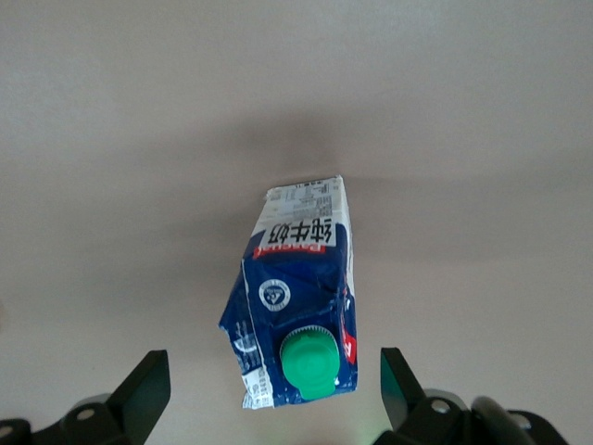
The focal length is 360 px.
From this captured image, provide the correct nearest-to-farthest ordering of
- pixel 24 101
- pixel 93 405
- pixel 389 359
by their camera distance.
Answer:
pixel 93 405, pixel 389 359, pixel 24 101

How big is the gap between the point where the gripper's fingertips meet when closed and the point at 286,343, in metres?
0.02

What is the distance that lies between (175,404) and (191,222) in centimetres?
28.9

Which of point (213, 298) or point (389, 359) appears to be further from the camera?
point (213, 298)

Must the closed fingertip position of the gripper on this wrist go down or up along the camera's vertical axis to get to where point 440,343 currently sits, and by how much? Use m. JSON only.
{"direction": "down", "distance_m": 0.082}

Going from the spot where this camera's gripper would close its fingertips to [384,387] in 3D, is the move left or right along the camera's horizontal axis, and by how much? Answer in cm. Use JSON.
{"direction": "right", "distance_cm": 4.5}

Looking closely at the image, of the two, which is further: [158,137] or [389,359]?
[158,137]

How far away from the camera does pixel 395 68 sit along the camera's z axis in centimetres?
30.9

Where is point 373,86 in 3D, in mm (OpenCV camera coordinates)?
(67, -121, 316)

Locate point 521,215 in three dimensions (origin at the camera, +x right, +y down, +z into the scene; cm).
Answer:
(22.1, -0.8, 35.3)

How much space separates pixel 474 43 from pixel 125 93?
0.31 metres

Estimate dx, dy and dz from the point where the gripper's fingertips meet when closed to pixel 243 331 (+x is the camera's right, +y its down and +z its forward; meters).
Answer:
(-0.018, -0.005, 0.020)

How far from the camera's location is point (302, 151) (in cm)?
34.5

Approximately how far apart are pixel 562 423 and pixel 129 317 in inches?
22.38

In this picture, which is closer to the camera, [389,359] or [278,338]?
[389,359]

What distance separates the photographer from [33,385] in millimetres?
511

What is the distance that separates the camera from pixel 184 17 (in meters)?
0.31

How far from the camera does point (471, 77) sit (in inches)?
12.08

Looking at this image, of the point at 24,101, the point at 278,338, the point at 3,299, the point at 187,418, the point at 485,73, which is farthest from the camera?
the point at 187,418

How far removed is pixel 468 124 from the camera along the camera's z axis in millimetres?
323

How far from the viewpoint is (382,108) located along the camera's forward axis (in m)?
0.32

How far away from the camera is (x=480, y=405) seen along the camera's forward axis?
11.6 centimetres

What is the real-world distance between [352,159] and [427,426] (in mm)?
275

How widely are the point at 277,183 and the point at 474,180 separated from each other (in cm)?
19.1

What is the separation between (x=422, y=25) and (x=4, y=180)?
1.458 feet

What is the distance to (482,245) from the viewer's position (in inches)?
14.50

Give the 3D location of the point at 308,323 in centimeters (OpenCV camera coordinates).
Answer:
(0.5, 5.2, 19.0)
